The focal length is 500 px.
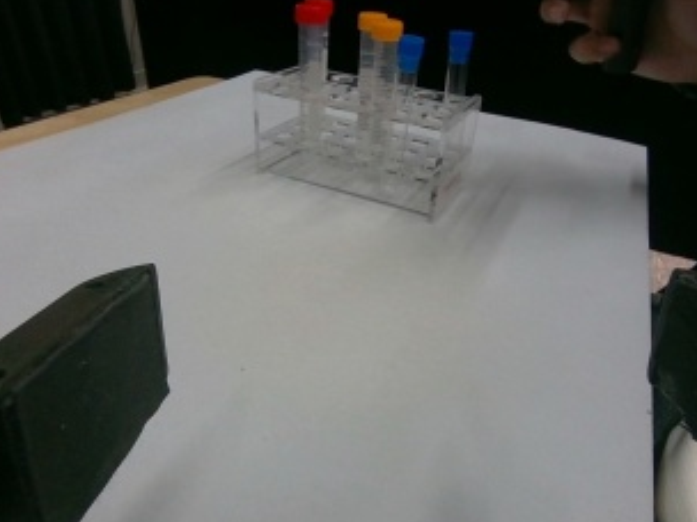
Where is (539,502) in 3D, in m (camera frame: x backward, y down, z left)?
(-0.181, 0.090, -0.071)

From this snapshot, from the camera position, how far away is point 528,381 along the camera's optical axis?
232 mm

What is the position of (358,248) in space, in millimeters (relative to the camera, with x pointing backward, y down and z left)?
(-322, -8, -7)

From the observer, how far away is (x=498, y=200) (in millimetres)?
394

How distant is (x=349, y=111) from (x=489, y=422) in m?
0.23

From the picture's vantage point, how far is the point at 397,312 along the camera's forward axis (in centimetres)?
26.9

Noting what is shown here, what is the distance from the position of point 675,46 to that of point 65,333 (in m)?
0.41

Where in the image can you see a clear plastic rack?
(425, 182)

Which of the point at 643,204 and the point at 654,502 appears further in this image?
the point at 643,204

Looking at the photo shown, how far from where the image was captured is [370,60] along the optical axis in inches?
14.44

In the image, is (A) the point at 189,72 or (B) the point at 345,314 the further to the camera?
(A) the point at 189,72

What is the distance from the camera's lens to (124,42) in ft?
7.92

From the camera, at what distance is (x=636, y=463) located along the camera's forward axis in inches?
7.75

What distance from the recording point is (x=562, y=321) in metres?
0.27

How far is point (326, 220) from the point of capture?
0.35 metres

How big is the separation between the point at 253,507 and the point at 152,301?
0.12 metres

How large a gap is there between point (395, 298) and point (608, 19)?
256 mm

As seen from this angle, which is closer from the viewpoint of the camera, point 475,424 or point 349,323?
point 475,424
